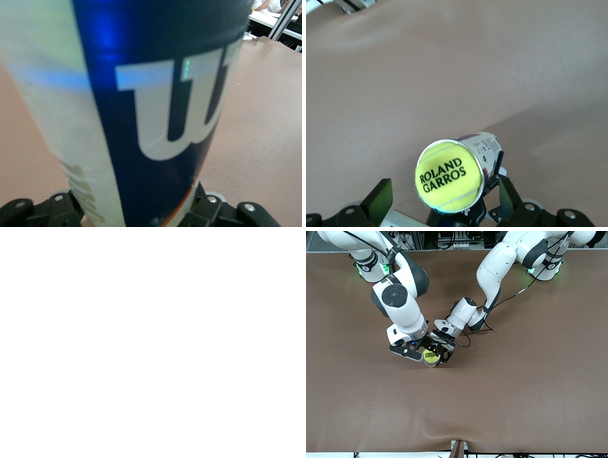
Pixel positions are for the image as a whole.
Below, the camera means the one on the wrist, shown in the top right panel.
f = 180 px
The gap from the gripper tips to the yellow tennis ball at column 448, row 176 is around 0.9 cm.
